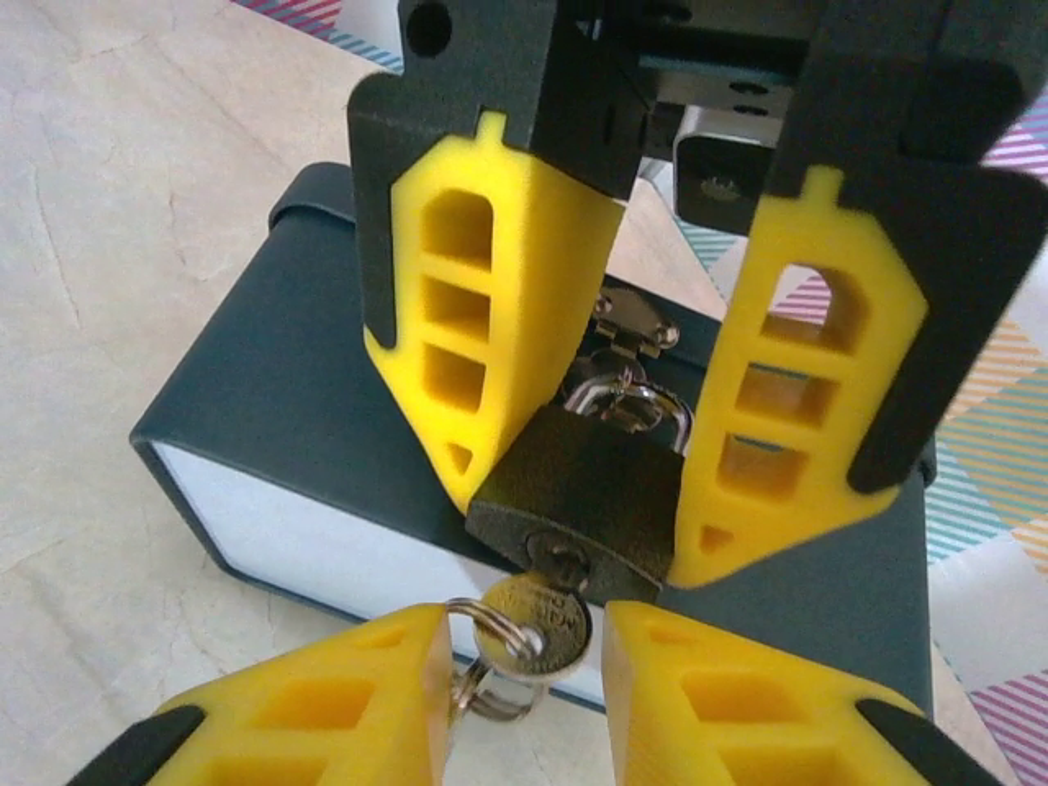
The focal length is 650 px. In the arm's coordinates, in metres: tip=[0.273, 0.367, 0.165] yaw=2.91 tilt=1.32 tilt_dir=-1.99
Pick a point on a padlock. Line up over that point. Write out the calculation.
Padlock: at (573, 482)
Spot straight below the gripper: (511, 648)
Offset right in the picture ≈ 0.000 m
Offset up in the picture ≈ 0.021 m
Picture right, in the arm's axes = (cos(yaw), sin(yaw)) = (cos(2.91), sin(2.91)) = (-0.973, 0.230)
Picture up, in the arm's axes = (-sin(yaw), cos(yaw)) = (-0.230, -0.973)
Move = offset right × picture right + offset up × picture up = 0.000 × (-0.973, 0.230) + 0.021 × (-0.230, -0.973) = (-0.005, -0.020) m
Target = tip + move = (0.273, 0.367) + (-0.005, -0.020) = (0.268, 0.347) m
Length of the move = √((-0.005)² + (-0.020)²) = 0.021 m
Lined up already (within 0.02 m)? 0.021 ≥ 0.02, so no
